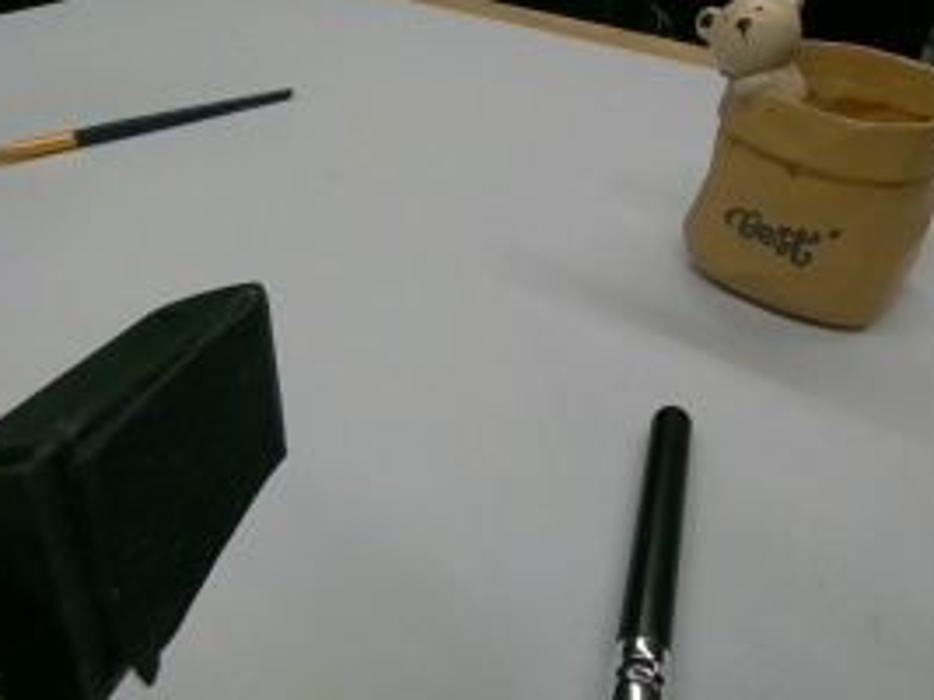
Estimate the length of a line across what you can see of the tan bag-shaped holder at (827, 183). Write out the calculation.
True span ≈ 10.0 cm
Edges: (744, 295), (845, 42)
Span in the image = √((845 − 744)² + (295 − 42)²) = 272 px
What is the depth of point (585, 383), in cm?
23.8
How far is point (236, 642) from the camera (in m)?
0.166
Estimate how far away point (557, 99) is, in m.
0.432
